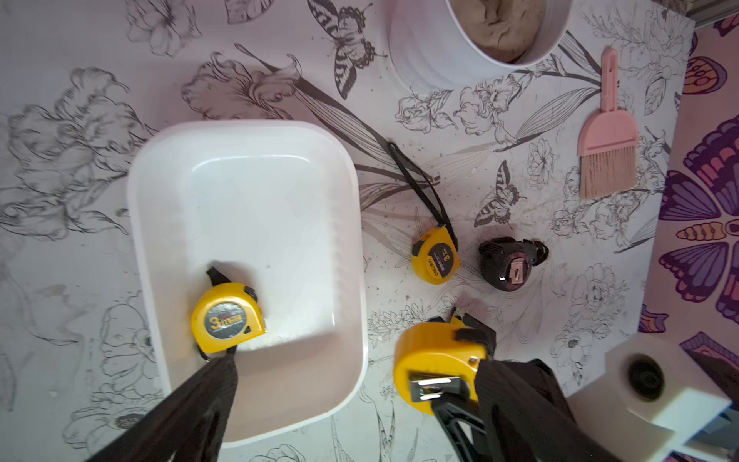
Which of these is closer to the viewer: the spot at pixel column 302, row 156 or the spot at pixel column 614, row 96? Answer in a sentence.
The nearer one is the spot at pixel column 302, row 156.
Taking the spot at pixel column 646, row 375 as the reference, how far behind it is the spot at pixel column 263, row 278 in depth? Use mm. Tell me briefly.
by 132 mm
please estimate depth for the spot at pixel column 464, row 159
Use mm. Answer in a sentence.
Its depth is about 318 mm.
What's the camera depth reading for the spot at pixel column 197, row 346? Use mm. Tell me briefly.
About 240 mm from the camera.
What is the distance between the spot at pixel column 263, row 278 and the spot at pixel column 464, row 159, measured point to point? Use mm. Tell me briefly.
~265 mm
